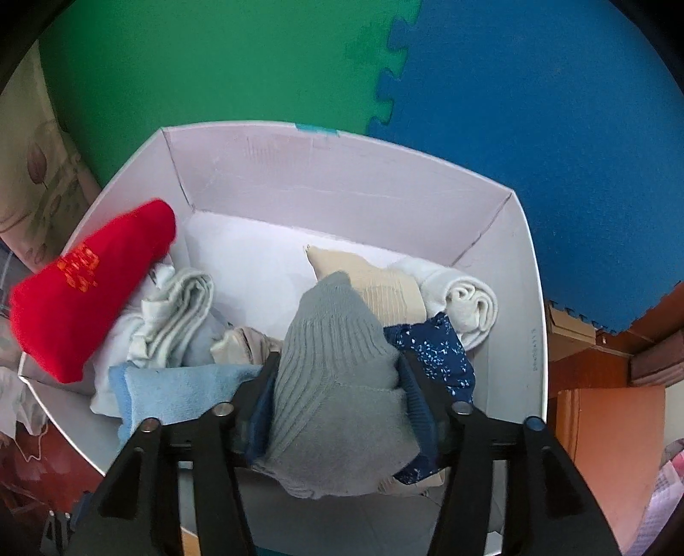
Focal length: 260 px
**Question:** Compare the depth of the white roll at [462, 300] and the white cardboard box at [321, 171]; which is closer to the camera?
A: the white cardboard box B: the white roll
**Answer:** B: the white roll

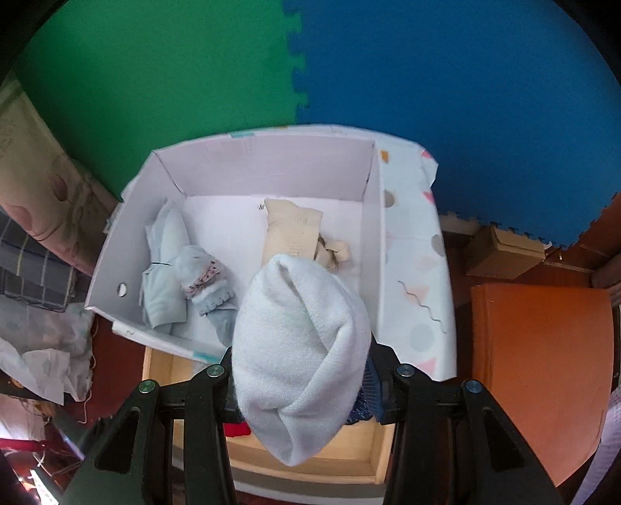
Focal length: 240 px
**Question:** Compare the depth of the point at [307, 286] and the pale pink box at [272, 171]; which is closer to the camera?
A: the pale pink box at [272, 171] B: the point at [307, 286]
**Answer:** B: the point at [307, 286]

